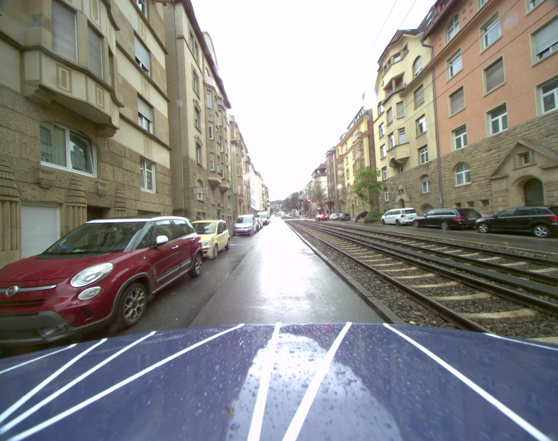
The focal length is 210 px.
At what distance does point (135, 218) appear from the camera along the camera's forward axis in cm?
997

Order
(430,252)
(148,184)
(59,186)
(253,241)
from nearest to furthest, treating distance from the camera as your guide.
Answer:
(59,186) → (430,252) → (148,184) → (253,241)

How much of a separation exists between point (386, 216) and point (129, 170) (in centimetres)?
2219

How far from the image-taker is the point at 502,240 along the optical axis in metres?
10.1

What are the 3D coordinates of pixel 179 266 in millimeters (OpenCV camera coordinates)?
(-2205, 1014, 4613)

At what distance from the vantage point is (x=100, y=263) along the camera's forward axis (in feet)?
10.3

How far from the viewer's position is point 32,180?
579cm

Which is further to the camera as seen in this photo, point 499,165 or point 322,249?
point 499,165

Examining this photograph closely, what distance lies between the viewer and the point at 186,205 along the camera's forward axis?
1634 cm

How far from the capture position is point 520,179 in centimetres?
1382

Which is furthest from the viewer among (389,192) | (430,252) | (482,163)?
(389,192)

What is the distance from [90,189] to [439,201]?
26597 mm

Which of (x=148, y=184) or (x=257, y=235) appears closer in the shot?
(x=148, y=184)

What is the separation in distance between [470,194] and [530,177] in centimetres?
430

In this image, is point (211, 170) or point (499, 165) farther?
point (211, 170)

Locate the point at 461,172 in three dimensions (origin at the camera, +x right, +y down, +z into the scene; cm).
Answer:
(1635, -430, 1862)

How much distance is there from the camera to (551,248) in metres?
7.88

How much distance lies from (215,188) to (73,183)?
52.9 feet

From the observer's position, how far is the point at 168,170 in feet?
43.2

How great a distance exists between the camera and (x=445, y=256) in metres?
7.56

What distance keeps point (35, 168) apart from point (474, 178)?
25463 millimetres

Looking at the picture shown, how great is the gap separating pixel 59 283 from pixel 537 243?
1520cm

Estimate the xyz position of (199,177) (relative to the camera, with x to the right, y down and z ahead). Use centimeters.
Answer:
(-702, -373, 1824)
